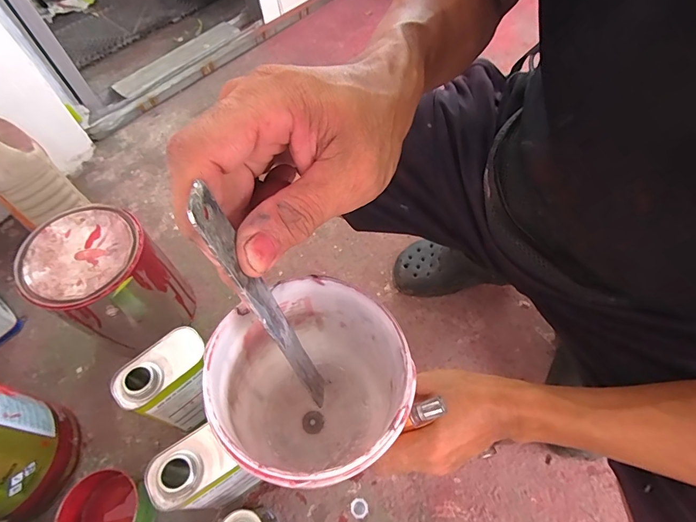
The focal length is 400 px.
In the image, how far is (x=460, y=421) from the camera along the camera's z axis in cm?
32.7

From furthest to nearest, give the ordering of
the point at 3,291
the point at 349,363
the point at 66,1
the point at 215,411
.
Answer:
the point at 66,1
the point at 3,291
the point at 349,363
the point at 215,411

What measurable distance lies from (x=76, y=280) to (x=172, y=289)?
0.135 meters

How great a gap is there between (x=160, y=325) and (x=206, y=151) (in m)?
0.584

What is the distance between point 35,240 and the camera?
55.7 centimetres

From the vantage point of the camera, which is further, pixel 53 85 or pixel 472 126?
pixel 53 85

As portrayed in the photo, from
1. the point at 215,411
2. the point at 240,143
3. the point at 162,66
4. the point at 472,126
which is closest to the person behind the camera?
the point at 240,143

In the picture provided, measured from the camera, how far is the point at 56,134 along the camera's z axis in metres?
0.853

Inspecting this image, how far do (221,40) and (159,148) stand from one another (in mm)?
393

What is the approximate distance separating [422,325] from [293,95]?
0.584 metres

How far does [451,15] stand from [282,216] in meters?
0.219

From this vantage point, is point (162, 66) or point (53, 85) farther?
point (162, 66)

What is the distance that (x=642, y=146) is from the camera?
9.40 inches

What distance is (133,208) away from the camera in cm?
84.9

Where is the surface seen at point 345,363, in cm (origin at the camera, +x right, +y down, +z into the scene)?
(-0.1, 7.3, 28.4)

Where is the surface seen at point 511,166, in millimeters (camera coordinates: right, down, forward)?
(160, -92, 388)

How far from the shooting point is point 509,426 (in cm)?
33.5

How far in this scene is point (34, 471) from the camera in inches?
20.41

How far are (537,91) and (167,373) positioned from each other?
1.694ft

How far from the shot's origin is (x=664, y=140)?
8.89 inches

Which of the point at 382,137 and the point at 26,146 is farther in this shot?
the point at 26,146

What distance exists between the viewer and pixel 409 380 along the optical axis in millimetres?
189

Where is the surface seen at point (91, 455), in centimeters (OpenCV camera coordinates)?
(-38.3, 29.1, 60.1)
